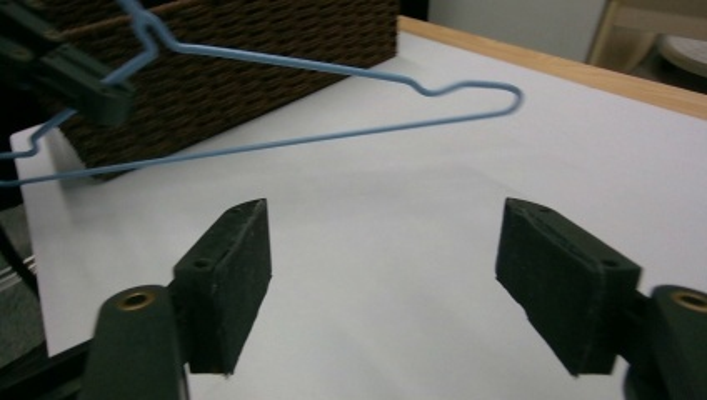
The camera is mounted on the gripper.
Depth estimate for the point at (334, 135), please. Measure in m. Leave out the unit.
0.347
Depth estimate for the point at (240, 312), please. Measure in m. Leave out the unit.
0.082
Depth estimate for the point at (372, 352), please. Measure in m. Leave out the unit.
0.195
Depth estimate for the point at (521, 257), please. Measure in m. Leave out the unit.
0.097
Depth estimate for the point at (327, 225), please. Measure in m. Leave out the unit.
0.266
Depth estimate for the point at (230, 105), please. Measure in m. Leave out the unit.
0.363
